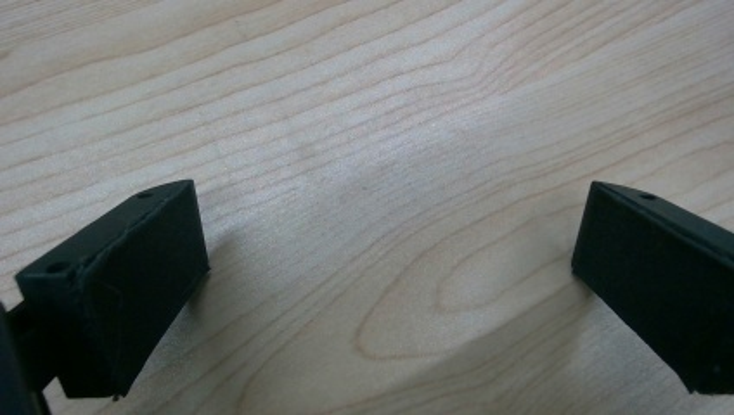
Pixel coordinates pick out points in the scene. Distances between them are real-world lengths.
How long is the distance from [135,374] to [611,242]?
0.092 m

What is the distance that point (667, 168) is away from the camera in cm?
11.1

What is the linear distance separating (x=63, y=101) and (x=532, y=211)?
143 millimetres

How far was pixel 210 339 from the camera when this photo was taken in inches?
3.54

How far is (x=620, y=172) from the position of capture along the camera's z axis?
0.361 ft

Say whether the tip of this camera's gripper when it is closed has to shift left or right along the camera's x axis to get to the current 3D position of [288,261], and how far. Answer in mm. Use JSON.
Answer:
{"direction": "left", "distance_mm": 25}

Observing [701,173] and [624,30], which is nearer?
[701,173]

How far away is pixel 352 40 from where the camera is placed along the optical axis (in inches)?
4.93

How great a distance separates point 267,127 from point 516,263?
3.17 inches

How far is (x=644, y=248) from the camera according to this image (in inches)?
2.67

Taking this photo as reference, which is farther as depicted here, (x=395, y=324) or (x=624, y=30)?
(x=624, y=30)

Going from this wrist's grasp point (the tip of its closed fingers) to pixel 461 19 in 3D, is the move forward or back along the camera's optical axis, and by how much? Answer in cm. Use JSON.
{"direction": "forward", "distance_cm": 2.2}

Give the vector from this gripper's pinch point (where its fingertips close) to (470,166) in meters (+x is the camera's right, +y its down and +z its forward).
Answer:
(0.025, -0.007, 0.002)

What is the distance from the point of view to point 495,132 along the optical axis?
114 millimetres

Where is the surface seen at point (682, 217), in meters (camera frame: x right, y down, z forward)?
(0.056, 0.002, 0.066)

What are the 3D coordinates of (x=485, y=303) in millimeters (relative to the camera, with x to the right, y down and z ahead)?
(30, 24, 95)

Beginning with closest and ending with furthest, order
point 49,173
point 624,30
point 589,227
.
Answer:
point 589,227
point 49,173
point 624,30

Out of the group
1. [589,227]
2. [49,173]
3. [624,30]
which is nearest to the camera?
[589,227]

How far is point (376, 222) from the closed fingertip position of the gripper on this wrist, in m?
0.010

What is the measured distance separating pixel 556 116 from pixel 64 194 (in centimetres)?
14.5

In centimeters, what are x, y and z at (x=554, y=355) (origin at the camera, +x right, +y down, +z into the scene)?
(4.5, 3.6, 9.0)

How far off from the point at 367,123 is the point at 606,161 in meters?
0.072

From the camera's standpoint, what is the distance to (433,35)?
127 mm

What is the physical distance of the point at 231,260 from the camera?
0.319 feet

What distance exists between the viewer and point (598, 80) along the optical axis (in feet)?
0.402
